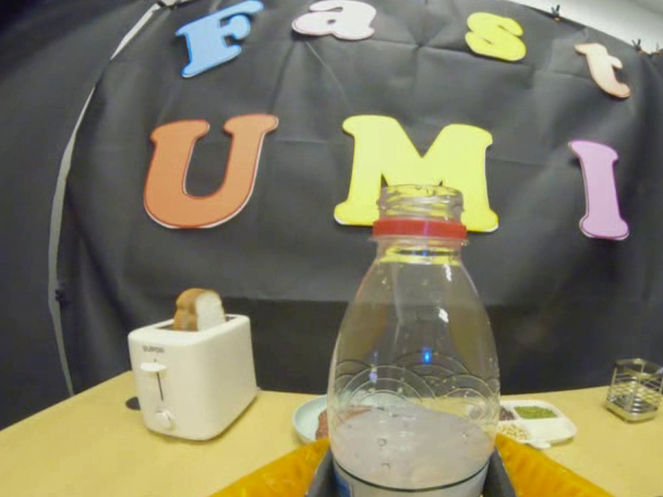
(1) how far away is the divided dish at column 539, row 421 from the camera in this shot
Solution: 41.0 cm
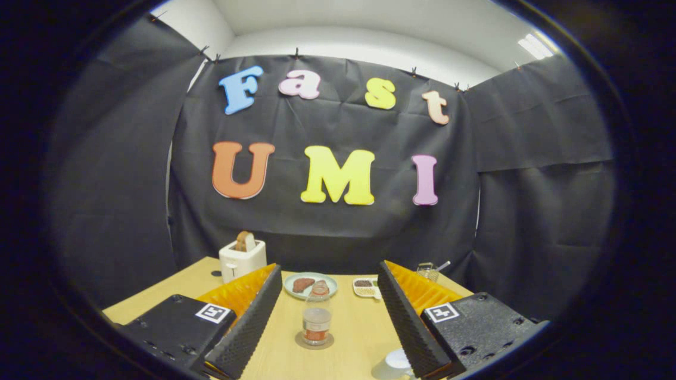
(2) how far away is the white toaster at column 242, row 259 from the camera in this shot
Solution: 53.3 cm
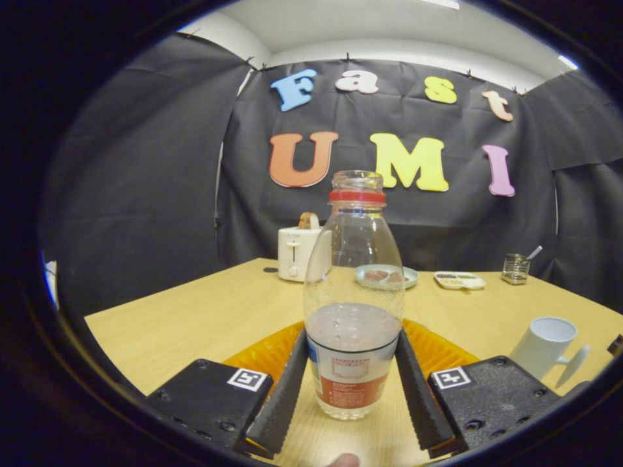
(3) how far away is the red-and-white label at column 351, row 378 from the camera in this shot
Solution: 9.5 cm
